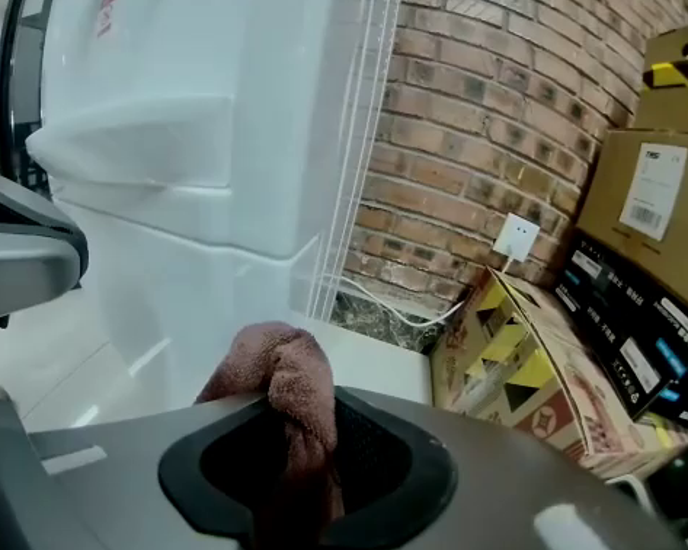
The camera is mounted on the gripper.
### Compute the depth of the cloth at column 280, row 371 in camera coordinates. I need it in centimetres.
In camera coordinates, the cloth at column 280, row 371 has a depth of 8.6 cm.

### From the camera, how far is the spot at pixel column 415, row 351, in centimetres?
The range from the camera to the spot at pixel column 415, row 351 is 61.1 cm.

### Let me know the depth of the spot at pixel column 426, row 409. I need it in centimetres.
From where the picture was taken, the spot at pixel column 426, row 409 is about 7.8 cm away.

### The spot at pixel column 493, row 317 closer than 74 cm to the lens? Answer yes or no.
Yes

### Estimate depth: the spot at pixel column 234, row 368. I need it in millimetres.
The spot at pixel column 234, row 368 appears at a camera distance of 92 mm.

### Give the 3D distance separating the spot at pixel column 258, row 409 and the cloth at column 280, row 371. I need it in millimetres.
Between the spot at pixel column 258, row 409 and the cloth at column 280, row 371, the distance is 18 mm.

